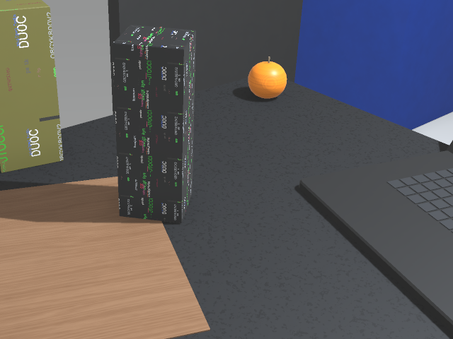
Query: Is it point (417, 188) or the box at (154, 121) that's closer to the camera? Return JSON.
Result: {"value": "box at (154, 121)"}
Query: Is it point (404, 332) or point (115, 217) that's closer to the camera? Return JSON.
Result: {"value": "point (404, 332)"}
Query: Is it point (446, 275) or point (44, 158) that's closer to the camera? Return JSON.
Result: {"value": "point (446, 275)"}
